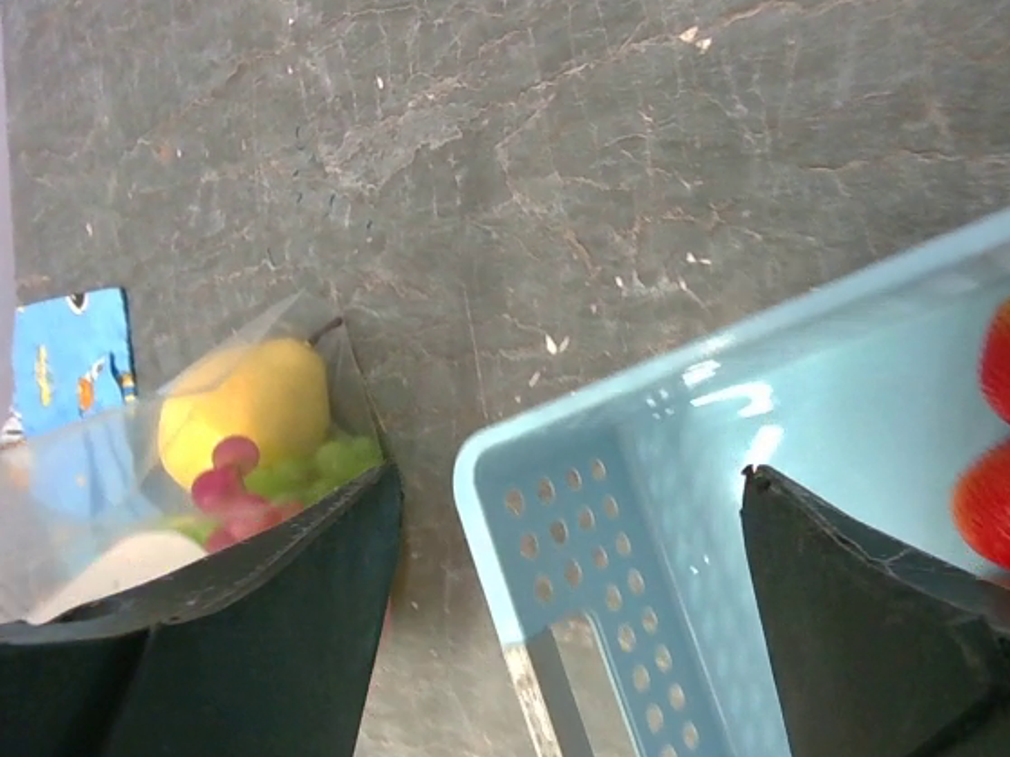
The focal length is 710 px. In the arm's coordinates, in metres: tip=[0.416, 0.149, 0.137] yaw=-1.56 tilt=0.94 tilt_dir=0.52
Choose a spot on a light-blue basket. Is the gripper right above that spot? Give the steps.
Light-blue basket: pixel (600, 499)
Where the gripper would land: (760, 411)
Gap right in the image ≈ -0.052 m
Gap up in the image ≈ -0.034 m
Image right, in the arm's axes = (cos(yaw), sin(yaw)) = (cos(-1.56), sin(-1.56)) = (0.011, -1.000)
Image up, in the arm's axes = (-sin(yaw), cos(yaw)) = (1.000, 0.011)
Move = gap right × image right + gap up × image up = -0.052 × (0.011, -1.000) + (-0.034) × (1.000, 0.011) = (-0.035, 0.052) m
New position = tip + move = (0.416, 0.149) + (-0.035, 0.052) = (0.381, 0.201) m
Distance to move = √((-0.035)² + 0.052²) = 0.063 m
Lined up (within 0.02 m)? 0.063 ≥ 0.02, so no
